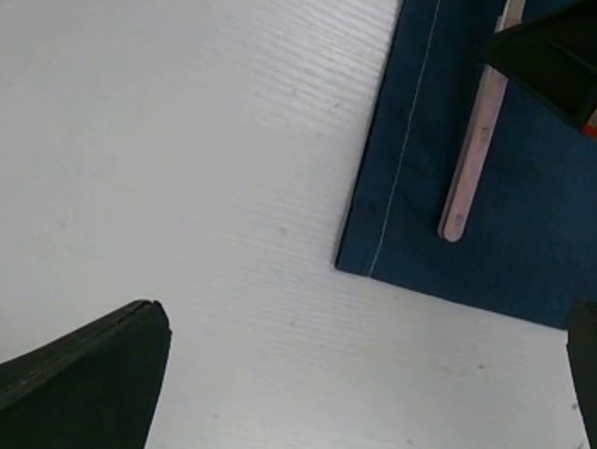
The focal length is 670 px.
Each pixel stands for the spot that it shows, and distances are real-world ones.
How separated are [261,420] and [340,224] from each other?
0.105 m

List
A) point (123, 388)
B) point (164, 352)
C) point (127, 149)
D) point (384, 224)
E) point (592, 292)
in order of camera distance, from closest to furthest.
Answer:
point (123, 388) → point (164, 352) → point (127, 149) → point (384, 224) → point (592, 292)

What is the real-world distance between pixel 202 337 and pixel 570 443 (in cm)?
22.6

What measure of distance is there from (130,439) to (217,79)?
21.9 cm

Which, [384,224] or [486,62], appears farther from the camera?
[384,224]

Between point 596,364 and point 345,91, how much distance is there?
0.235m

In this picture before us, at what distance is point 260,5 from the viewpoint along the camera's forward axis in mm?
325

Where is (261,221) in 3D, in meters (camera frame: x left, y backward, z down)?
(0.017, -0.330, -0.002)

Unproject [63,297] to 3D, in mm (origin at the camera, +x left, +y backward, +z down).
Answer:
(103, -313, 33)

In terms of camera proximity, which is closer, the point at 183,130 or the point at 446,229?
the point at 183,130

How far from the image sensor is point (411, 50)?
0.341 meters

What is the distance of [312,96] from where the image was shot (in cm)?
33.3

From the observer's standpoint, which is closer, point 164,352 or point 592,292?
point 164,352

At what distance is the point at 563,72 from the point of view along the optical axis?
0.936ft

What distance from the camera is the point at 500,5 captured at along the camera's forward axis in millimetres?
350

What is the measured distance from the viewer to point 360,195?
33.9 cm

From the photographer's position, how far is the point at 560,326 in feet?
1.211

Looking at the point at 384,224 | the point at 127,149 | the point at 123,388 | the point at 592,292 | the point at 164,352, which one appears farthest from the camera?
the point at 592,292

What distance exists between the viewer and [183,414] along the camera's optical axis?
1.072 ft

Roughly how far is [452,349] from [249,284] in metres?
0.117

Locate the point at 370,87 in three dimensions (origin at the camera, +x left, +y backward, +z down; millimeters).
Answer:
(-37, -339, -69)

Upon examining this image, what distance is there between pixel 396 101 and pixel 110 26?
13.8 cm

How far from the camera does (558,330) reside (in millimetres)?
370
